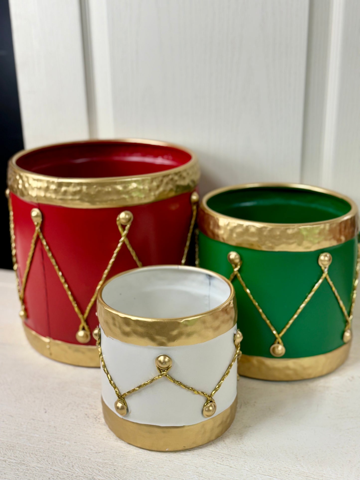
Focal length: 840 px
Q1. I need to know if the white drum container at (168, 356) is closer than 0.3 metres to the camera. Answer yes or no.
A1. No.

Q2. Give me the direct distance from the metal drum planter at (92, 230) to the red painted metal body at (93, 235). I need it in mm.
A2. 5 millimetres.

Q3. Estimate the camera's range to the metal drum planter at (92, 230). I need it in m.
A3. 0.816 metres.

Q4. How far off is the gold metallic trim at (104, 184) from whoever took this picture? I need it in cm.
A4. 80.3 centimetres.

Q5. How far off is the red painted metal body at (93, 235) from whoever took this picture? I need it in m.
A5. 0.818 metres.

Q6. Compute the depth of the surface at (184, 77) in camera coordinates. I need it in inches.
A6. 36.4 inches.

